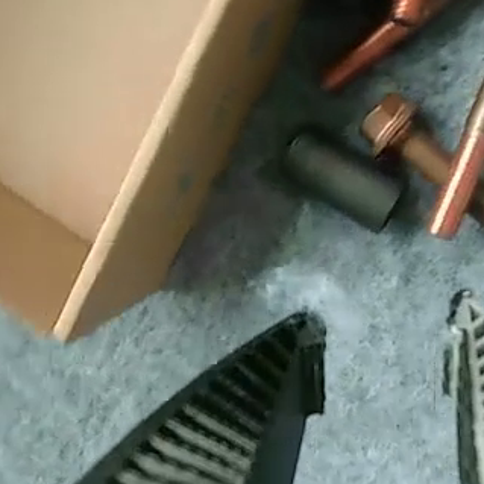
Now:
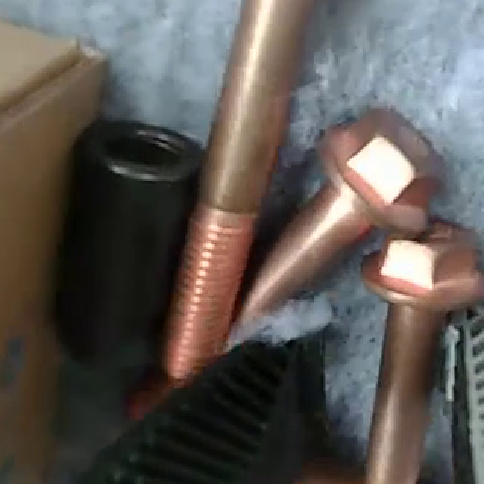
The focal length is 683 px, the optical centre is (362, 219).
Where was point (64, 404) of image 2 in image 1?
[273, 73]
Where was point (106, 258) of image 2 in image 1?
out of view
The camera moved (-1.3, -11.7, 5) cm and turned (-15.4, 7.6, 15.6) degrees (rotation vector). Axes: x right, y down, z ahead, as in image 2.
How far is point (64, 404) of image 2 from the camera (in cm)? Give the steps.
Match in image 1: (273, 73)
Lens distortion: small
Corrected for the turn = (273, 73) rotated by (15.4, -7.6, -15.6) degrees = (97, -94)
Shift in y = -94 − 404 = -498 px
Pixels from centre = -94 − 219 = -313 px
Depth = (focal length × move down − pixels from centre × move ahead) / shift = (683 × (-11.7) − (-313) × 5) / (-498) = (-7991.1 − (-1565)) / (-498) = -6426.1 / (-498) = 12.9 cm
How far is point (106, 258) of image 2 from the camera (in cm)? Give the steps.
Match in image 1: out of view, so can't triangulate
Estimated depth ≈ 9.9 cm
